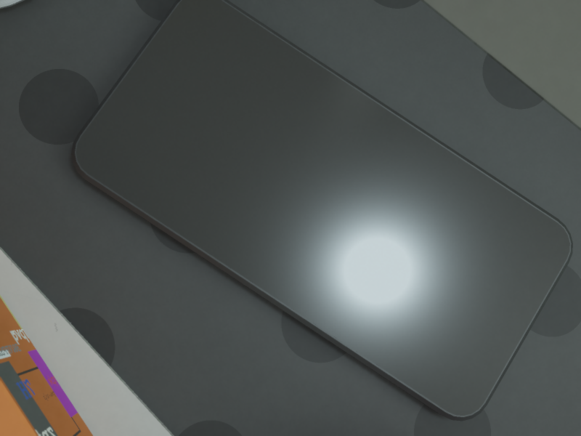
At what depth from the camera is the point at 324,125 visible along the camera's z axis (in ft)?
0.698

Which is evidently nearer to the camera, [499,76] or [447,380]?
[447,380]

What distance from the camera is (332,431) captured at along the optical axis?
20.9 cm

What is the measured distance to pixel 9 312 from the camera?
20.0cm

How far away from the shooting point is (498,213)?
0.214 m

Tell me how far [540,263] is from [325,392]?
8.4cm

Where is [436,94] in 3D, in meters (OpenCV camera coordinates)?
(0.052, -0.044, 0.226)

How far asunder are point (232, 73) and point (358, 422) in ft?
0.405

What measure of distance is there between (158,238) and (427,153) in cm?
9.5

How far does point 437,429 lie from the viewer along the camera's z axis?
0.212 metres

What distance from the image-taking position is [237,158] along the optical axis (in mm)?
209

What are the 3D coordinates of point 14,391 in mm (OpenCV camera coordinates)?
(-72, 45, 166)

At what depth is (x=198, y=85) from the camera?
0.211 metres

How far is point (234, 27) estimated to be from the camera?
21.4 cm

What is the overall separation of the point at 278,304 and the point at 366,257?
33 millimetres

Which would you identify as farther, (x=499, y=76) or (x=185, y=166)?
(x=499, y=76)
